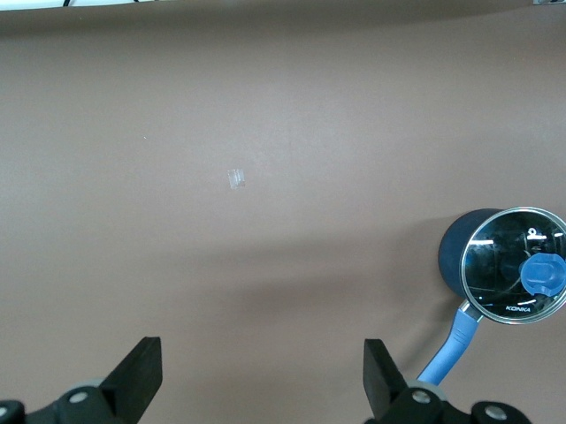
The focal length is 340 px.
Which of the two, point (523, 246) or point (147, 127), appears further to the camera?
point (147, 127)

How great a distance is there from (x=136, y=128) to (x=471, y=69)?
543 millimetres

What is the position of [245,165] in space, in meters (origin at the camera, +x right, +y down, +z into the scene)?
(-0.065, -0.081, 0.551)

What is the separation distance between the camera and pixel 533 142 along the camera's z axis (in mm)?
552

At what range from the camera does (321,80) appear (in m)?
0.542

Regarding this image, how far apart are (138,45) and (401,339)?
642mm

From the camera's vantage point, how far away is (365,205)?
55.8 cm

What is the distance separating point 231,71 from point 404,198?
34.4 centimetres

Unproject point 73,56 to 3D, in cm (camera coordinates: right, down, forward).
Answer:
(-33.4, -25.2, 53.5)

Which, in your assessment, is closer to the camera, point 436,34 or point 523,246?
point 523,246

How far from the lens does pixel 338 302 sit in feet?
1.872

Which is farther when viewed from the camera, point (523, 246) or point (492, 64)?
point (492, 64)

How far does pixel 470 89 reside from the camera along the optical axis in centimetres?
54.4

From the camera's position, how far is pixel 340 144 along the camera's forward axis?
55.0 cm

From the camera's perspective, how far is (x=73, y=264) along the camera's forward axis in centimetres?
56.2

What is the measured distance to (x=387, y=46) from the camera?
0.538 m

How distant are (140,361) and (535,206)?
0.641 m

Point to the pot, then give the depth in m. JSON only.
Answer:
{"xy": [495, 265], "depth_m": 0.483}
